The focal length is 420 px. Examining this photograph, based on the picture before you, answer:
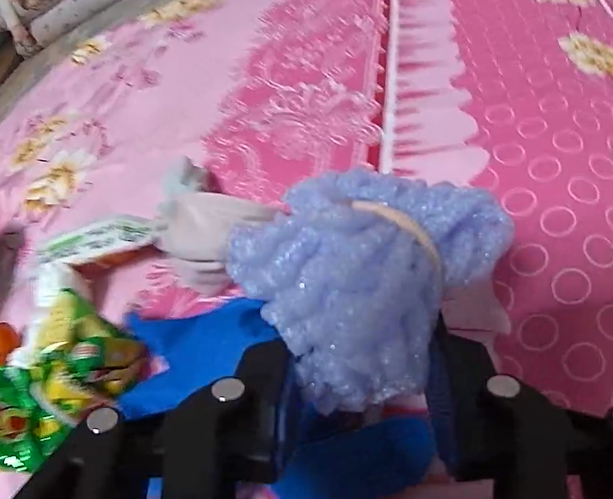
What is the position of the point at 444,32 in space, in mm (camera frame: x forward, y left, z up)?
(256, -94, 151)

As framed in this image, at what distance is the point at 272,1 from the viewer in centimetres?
39.4

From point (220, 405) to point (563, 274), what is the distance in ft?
0.42

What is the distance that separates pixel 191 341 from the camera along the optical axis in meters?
0.16

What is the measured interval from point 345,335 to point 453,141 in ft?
0.49

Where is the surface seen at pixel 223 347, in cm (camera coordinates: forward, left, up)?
(14.8, 3.0, -3.5)

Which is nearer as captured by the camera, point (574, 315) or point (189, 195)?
point (574, 315)

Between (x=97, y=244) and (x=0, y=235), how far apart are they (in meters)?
0.24

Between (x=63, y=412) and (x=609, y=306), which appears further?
(x=63, y=412)

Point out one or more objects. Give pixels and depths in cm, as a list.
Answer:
- green snack wrapper [53, 383]: 15.8 cm
- grey cloth pouch [204, 232]: 18.1 cm
- white-green packet [101, 239]: 22.0 cm

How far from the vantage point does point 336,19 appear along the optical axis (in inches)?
12.30

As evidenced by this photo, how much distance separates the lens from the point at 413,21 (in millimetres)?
275

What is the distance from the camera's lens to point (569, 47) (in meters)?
0.20

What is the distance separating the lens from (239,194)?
231 millimetres

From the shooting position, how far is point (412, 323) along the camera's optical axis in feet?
0.28

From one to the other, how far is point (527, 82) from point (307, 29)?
19.7 cm

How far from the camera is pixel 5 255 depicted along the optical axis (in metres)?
0.33

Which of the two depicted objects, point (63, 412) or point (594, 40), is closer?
point (63, 412)
